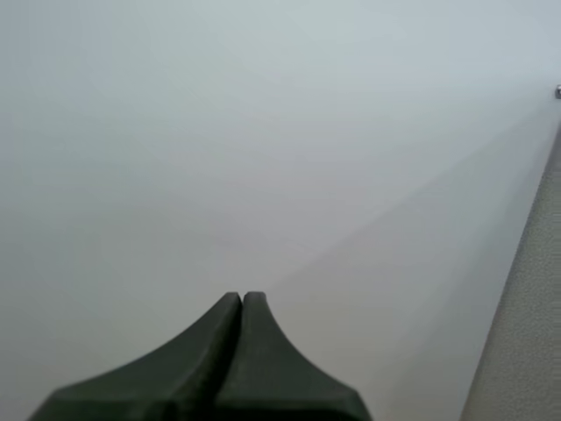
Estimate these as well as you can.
I need to know which is nearer the camera, the point at 391,149 or the point at 253,28.
A) the point at 253,28 B) the point at 391,149
Answer:
A
Give me the range from the camera to the point at 142,246.
A) 0.34 meters B) 0.69 meters C) 1.41 meters
Answer:
A
Depth estimate for the point at 126,42, please.
A) 0.40 meters B) 0.28 meters
Answer:
B
what depth is the point at 100,74 at
A) 0.28 meters B) 1.26 meters C) 0.59 meters D) 2.66 meters
Answer:
A
What's the as-the-crow-flies distance from the point at 126,42 to the point at 100,74?
A) 0.06 meters B) 0.03 meters
Answer:
B
What distance is the point at 340,295 from the camera at?
A) 0.39 meters B) 0.72 meters
Answer:
A
Estimate depth: the point at 499,195.
A) 0.10 meters B) 0.36 meters C) 0.19 meters
Answer:
B
